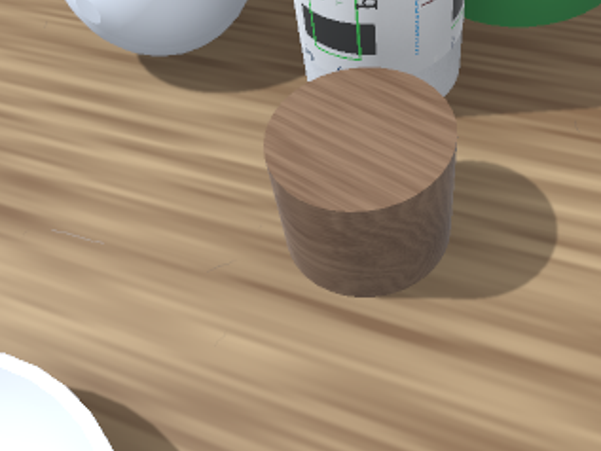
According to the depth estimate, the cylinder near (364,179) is 5.8 in from the camera.
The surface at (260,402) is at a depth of 6.1 in.
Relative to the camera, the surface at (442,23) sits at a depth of 7.1 in.
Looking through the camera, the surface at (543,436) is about 5.7 in away.
